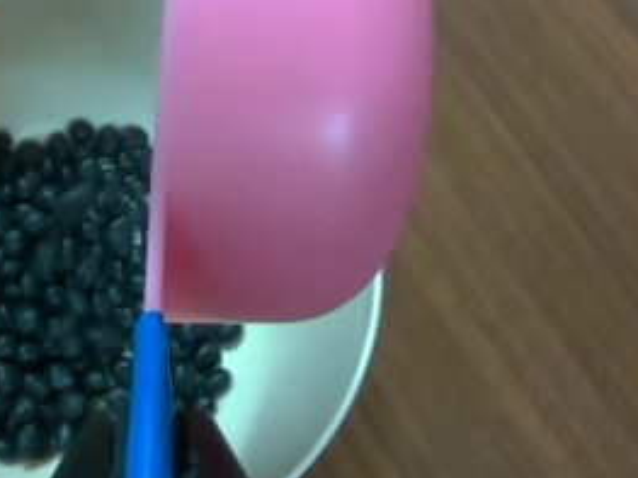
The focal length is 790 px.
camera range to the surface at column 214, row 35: 10 cm
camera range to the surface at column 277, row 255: 11 cm
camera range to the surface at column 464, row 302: 35 cm
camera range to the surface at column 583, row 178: 39 cm
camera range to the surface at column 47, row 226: 26 cm
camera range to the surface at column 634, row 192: 39 cm
